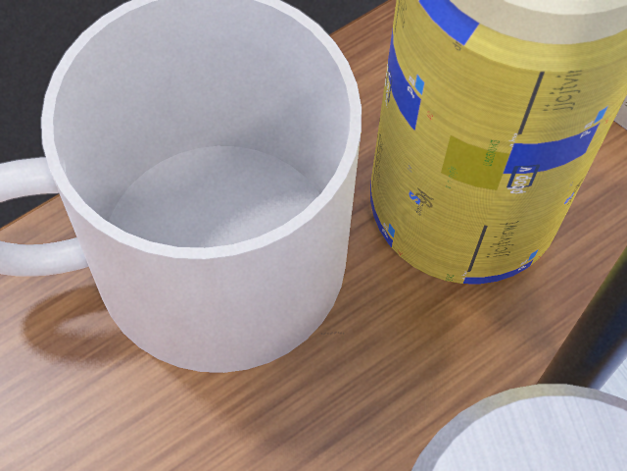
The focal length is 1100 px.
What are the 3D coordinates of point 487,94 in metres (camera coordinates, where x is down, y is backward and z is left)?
(-0.034, -0.268, -0.042)

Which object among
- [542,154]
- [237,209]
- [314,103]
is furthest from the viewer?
[237,209]

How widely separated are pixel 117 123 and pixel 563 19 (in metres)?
0.158

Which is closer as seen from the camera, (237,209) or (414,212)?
(414,212)

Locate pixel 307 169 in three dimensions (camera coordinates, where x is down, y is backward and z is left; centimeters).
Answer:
(-2.3, -37.9, 0.2)

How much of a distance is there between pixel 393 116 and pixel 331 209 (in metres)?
0.039

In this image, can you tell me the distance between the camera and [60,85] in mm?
298

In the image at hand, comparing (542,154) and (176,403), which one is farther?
(176,403)

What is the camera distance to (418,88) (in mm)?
286

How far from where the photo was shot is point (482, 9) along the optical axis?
0.246m

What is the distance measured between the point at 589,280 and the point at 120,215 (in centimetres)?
16.1

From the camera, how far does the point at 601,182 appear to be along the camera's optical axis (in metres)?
0.392

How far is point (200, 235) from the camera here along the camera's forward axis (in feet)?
1.230

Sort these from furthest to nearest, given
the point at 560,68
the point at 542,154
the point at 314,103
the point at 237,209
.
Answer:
1. the point at 237,209
2. the point at 314,103
3. the point at 542,154
4. the point at 560,68

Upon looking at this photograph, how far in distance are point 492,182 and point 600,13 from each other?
0.073m

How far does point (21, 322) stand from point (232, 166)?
0.292ft

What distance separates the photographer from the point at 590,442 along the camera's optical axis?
0.783 ft

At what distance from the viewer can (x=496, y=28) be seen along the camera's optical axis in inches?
9.82

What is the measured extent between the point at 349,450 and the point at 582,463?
122mm

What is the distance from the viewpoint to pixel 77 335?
363 millimetres

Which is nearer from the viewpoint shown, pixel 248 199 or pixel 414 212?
pixel 414 212

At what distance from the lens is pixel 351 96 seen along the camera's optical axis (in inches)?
11.76

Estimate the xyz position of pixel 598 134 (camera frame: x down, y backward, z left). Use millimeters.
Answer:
(-27, -296, -76)
